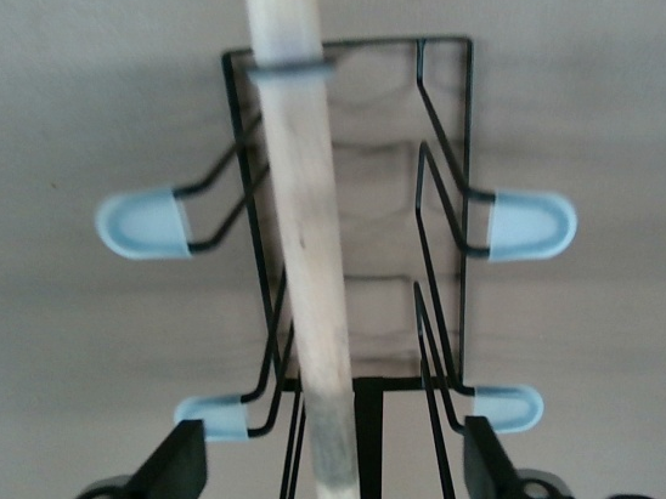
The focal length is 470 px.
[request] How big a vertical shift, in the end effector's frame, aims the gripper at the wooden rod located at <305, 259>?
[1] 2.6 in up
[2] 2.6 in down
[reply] 1
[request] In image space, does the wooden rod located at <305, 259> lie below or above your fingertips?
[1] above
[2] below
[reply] 1
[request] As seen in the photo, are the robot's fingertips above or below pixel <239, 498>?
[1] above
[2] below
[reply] 1
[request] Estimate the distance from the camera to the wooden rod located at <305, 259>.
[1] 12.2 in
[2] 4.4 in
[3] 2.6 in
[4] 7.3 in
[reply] 2
